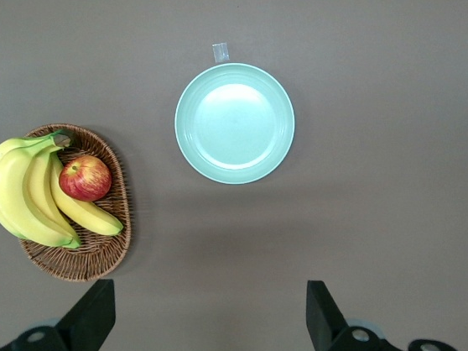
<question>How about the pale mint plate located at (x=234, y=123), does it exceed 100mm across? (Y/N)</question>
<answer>Y</answer>
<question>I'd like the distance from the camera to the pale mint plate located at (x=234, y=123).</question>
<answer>about 552mm</answer>
